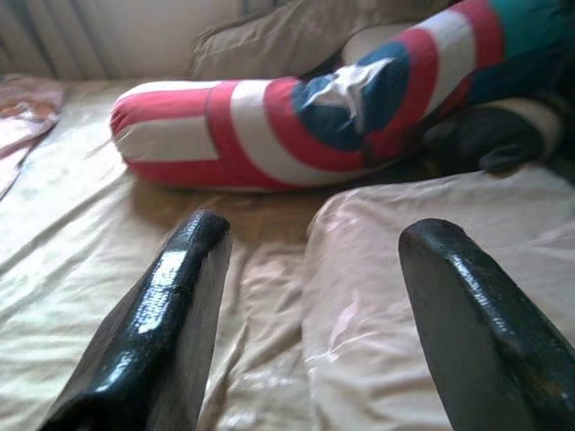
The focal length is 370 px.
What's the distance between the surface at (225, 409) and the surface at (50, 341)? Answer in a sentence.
As the crow flies, the surface at (225, 409) to the surface at (50, 341) is 26.9cm.
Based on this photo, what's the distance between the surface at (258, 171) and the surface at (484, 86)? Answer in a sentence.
Measured in 3D, the distance from the surface at (258, 171) to the surface at (484, 86) is 40.8cm.
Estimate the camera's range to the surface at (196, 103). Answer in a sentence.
Seen from the camera, the surface at (196, 103) lies at a depth of 64.3cm.
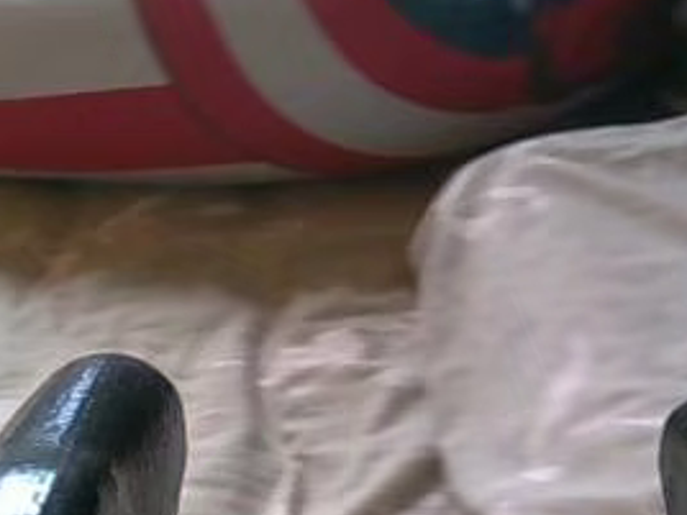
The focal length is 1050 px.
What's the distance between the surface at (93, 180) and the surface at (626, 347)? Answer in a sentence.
As the crow flies, the surface at (93, 180) to the surface at (626, 347) is 46.8cm.
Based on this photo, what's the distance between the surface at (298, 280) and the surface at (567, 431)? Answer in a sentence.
Measured in 3D, the distance from the surface at (298, 280) to the surface at (567, 431) is 29.7cm.
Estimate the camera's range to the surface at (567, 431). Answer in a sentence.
Seen from the camera, the surface at (567, 431) lies at a depth of 46.2cm.
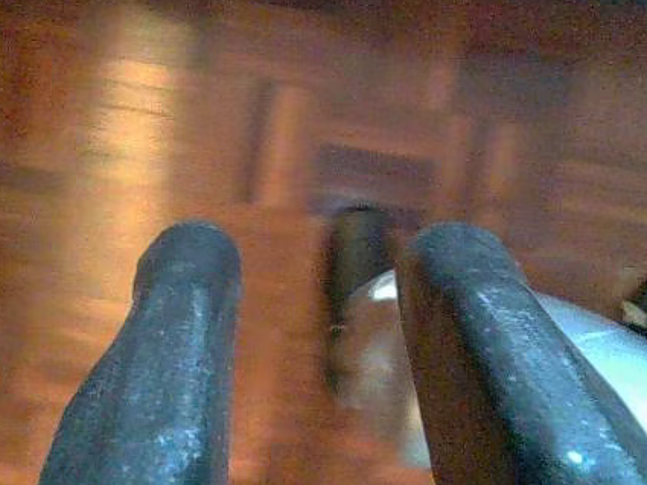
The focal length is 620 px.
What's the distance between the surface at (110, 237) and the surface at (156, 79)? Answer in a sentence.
As the crow flies, the surface at (110, 237) to the surface at (156, 79) is 17.1cm.
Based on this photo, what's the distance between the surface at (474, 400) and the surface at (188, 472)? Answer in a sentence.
Measured in 3D, the distance from the surface at (474, 400) to the surface at (188, 472) is 3.4cm.
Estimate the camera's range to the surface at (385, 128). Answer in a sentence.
Seen from the camera, the surface at (385, 128) lies at a depth of 63.7cm.
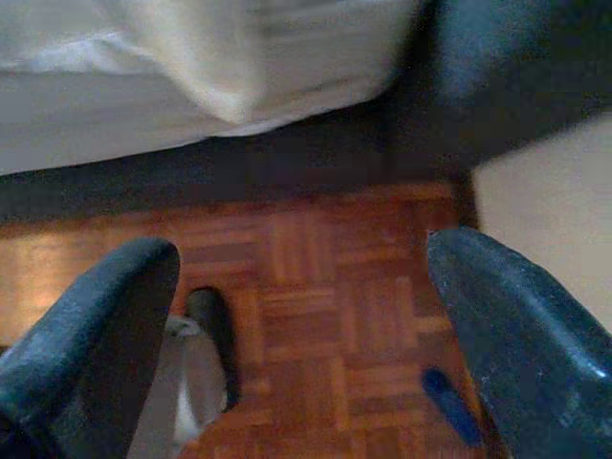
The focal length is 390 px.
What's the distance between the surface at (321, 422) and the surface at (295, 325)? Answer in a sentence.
As the crow flies, the surface at (321, 422) to the surface at (295, 325) is 17.9cm.
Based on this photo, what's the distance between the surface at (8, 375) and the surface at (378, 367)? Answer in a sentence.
Measured in 3D, the distance from the surface at (8, 375) to the surface at (378, 367) is 69.6cm.
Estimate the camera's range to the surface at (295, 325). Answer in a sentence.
Seen from the camera, the surface at (295, 325) lies at a depth of 68.1cm.
